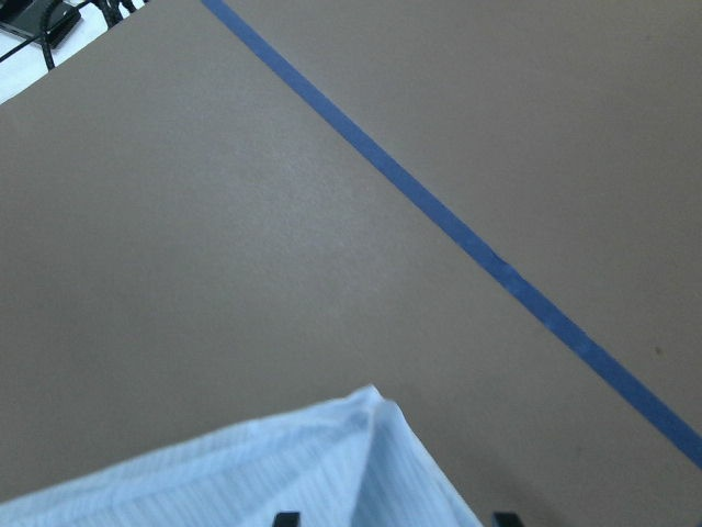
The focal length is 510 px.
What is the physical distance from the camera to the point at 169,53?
308 millimetres

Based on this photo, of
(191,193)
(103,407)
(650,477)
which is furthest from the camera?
(191,193)

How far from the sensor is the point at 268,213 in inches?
10.26

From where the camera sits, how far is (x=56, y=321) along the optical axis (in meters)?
0.250

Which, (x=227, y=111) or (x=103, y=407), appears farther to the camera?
(x=227, y=111)

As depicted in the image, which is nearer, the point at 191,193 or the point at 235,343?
the point at 235,343

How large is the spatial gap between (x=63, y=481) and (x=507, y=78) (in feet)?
0.961

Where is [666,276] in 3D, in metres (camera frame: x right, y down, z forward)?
(0.141, 0.006, 0.227)

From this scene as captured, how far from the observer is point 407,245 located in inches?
9.68

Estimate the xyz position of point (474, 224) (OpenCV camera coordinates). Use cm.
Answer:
(5.9, -1.8, 24.6)

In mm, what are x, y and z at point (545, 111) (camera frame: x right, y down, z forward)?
(101, -79, 265)

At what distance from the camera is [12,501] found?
0.721ft

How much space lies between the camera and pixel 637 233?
0.774ft

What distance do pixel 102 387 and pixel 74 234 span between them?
0.280ft

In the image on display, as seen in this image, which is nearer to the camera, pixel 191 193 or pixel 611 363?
pixel 611 363

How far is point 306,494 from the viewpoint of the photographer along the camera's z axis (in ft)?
0.666

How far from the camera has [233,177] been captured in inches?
10.67

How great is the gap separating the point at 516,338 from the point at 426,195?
0.268ft

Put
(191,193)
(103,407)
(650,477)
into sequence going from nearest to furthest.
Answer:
1. (650,477)
2. (103,407)
3. (191,193)

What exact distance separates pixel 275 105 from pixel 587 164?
168 mm

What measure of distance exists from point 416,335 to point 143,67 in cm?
23.0

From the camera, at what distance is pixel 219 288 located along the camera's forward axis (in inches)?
9.77

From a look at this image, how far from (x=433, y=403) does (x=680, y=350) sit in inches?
4.21
